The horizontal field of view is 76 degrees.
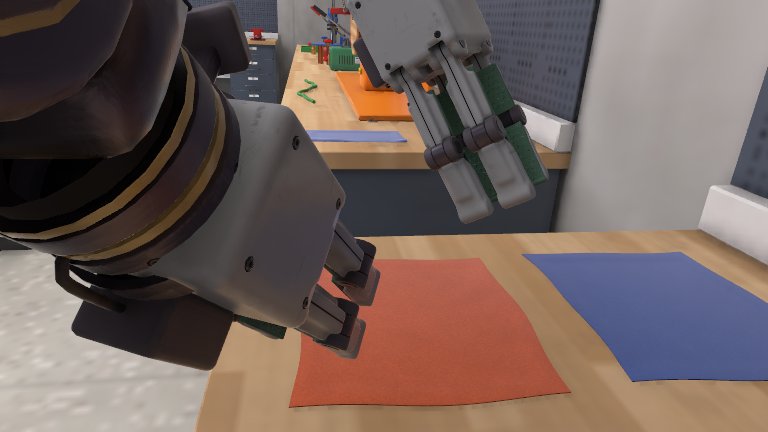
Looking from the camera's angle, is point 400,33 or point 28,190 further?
point 400,33

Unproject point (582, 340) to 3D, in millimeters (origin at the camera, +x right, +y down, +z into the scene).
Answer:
(186, 116, 457)

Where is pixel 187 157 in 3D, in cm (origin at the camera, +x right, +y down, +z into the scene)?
(-4.6, -1.4, 11.4)

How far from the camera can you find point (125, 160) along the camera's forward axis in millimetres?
105

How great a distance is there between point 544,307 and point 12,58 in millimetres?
506

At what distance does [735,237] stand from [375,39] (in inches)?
24.30

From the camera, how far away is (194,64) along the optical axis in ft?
0.40

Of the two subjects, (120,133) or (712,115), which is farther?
(712,115)

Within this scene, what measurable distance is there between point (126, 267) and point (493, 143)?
0.23 meters

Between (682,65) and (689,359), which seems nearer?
(689,359)

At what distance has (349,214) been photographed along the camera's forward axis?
1135 millimetres

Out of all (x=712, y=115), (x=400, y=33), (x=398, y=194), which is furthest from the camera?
(x=398, y=194)

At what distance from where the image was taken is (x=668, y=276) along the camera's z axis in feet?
1.92

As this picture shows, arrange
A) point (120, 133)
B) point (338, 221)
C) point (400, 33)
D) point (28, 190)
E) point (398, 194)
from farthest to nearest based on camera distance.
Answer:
1. point (398, 194)
2. point (400, 33)
3. point (338, 221)
4. point (28, 190)
5. point (120, 133)

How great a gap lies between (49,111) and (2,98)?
1.15 inches

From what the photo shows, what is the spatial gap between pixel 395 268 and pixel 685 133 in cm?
57.4

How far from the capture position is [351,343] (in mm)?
246

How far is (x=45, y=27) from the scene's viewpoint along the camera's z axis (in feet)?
0.24

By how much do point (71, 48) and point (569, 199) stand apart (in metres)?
1.20

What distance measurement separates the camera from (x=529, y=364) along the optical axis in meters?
0.42

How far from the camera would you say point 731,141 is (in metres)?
0.72

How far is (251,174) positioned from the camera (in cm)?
13.1

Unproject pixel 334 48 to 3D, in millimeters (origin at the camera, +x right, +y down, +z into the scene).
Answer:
(-272, -920, 2683)
